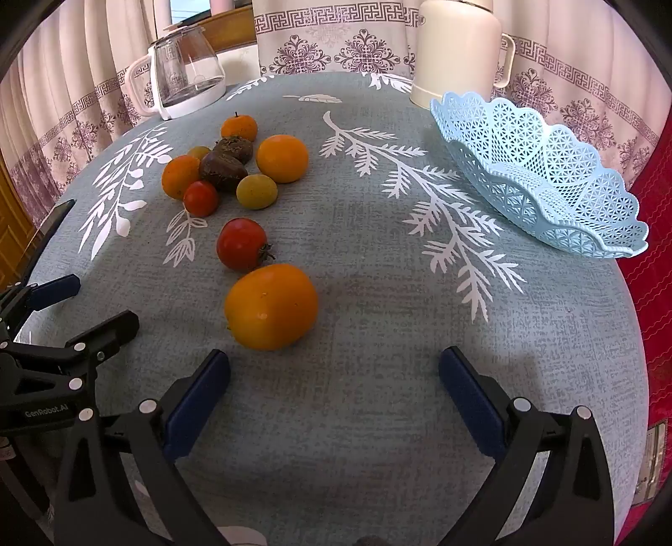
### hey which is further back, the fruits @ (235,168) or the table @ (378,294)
The fruits, by depth.

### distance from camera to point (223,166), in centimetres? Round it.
Its depth is about 17 cm.

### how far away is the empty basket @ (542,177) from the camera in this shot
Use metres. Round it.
That's 0.19 m.

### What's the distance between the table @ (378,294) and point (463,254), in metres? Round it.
Roughly 0.06 m.

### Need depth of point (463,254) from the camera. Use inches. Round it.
The camera is 6 in from point (463,254).

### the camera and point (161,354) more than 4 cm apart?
Yep

